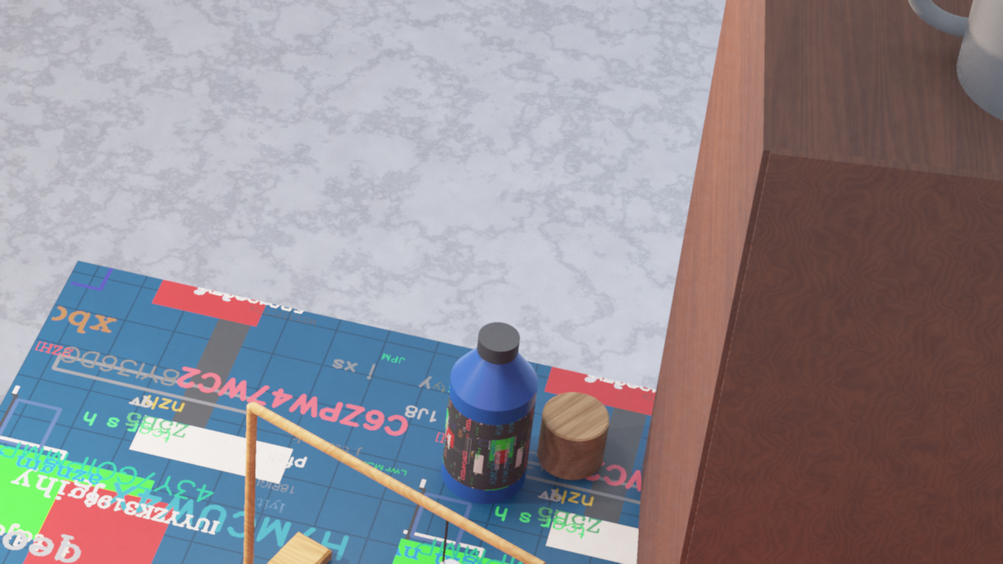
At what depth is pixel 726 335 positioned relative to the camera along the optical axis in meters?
1.31

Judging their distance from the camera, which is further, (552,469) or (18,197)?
(18,197)

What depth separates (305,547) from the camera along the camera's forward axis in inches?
71.12

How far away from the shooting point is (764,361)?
4.335 feet

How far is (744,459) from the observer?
137.3cm

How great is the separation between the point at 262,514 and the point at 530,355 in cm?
140.4

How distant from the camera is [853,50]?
1291 millimetres

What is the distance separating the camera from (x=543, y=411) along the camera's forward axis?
6.165 feet

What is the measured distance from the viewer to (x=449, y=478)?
6.129 ft

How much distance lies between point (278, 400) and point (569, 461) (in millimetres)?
231

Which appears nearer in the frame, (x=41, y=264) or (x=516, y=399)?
(x=516, y=399)

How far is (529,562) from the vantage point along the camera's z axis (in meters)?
1.54

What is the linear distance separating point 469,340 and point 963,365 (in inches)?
76.68

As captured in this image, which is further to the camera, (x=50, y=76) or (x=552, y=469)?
(x=50, y=76)

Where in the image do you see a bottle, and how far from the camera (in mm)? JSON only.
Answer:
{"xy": [489, 418], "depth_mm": 1804}

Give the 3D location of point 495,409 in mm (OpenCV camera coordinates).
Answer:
(-4, 91, 1799)

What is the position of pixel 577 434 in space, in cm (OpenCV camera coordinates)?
(5.6, 11.3, 186.5)

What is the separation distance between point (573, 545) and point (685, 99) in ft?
6.10
